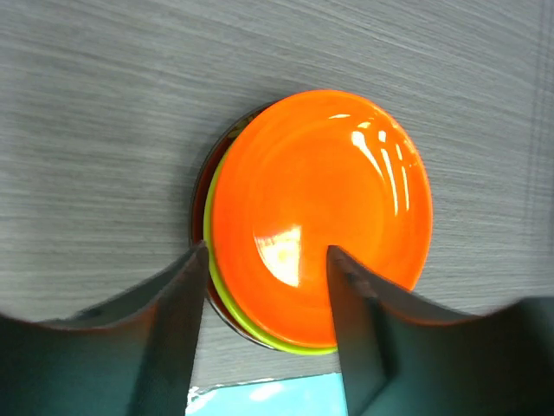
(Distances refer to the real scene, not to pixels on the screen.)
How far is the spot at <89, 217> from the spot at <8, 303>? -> 0.055 meters
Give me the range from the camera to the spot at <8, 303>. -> 0.164 meters
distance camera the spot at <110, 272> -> 0.182 meters
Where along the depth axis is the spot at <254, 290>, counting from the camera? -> 0.183 meters
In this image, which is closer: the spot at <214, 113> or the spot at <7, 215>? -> The spot at <7, 215>
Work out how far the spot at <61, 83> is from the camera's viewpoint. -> 0.171 meters
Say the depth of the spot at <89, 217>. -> 0.177 meters
